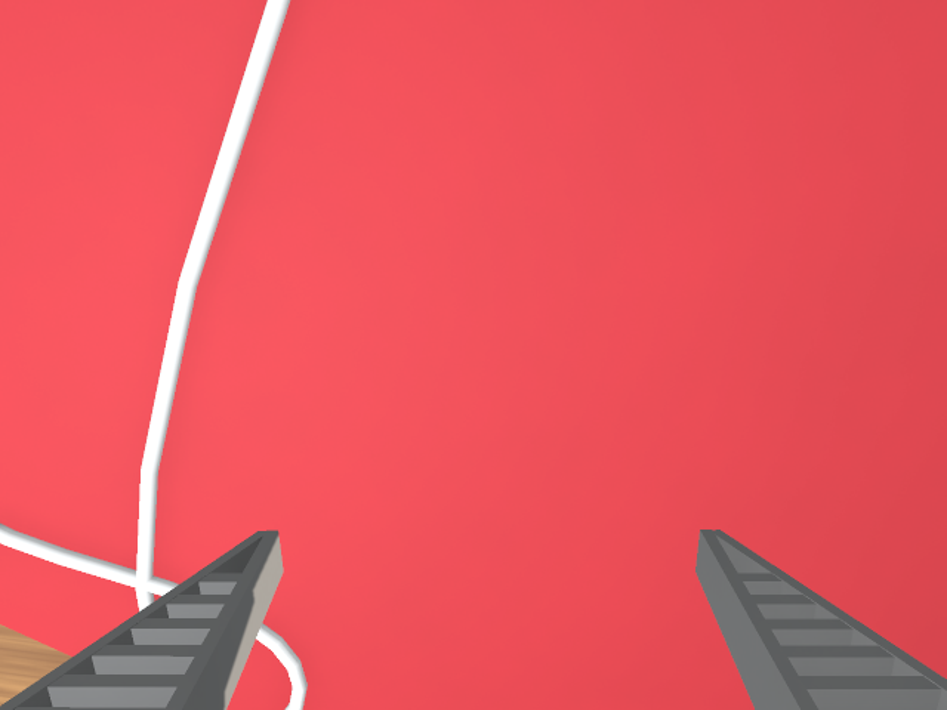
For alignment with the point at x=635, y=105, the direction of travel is right.
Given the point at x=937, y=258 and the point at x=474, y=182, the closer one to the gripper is the point at x=474, y=182.
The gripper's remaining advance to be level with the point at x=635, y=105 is 9.4 centimeters.
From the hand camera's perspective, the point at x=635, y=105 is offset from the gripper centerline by 7.6 centimeters up.
